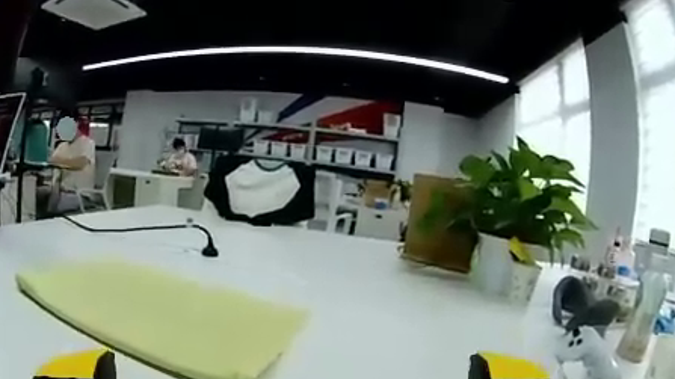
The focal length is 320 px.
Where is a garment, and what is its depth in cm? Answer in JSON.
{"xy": [254, 192], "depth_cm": 131.2}
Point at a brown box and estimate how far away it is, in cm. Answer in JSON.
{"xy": [444, 248], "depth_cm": 81.9}
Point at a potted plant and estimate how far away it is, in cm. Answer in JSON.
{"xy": [523, 191], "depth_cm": 51.2}
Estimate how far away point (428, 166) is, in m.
4.846
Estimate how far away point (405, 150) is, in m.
4.905
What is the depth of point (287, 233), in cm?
106.6
